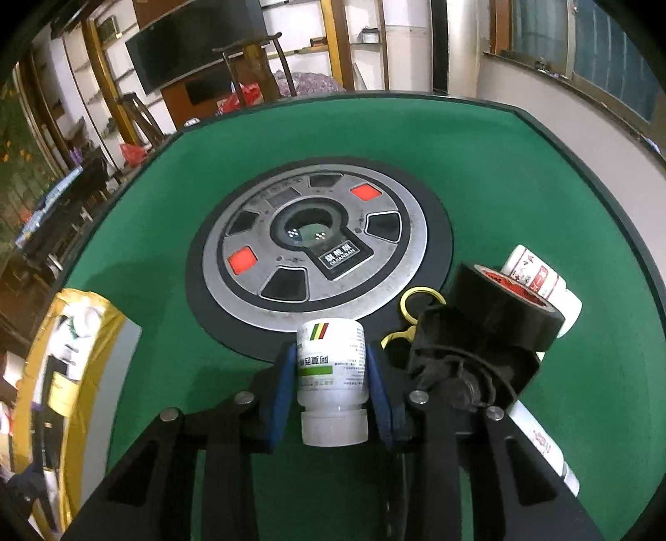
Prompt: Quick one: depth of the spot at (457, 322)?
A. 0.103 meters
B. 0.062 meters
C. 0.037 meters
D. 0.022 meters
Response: A

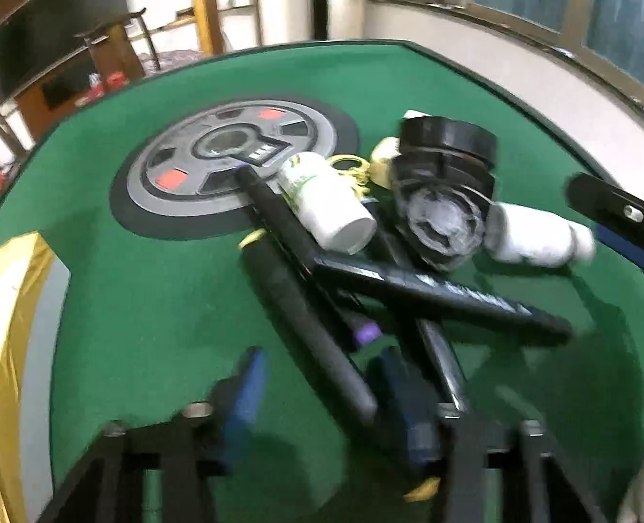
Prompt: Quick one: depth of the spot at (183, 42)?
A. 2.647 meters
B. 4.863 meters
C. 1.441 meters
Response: C

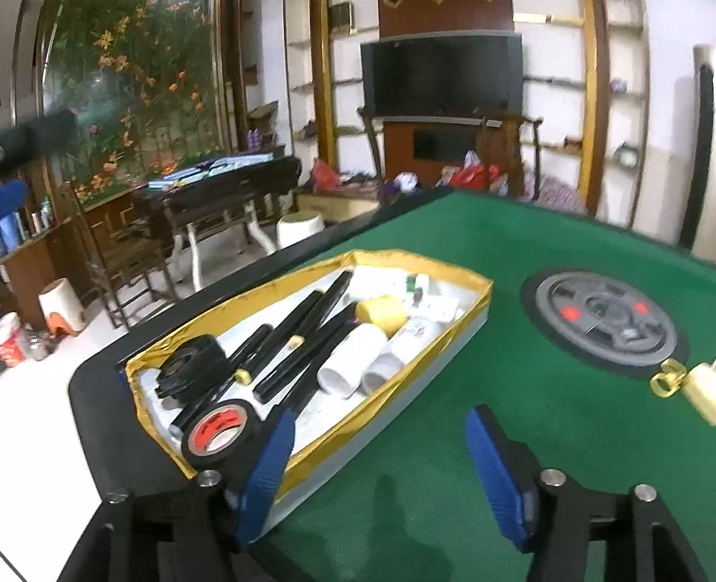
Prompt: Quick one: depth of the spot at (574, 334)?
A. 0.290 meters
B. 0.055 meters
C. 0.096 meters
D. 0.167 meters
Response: A

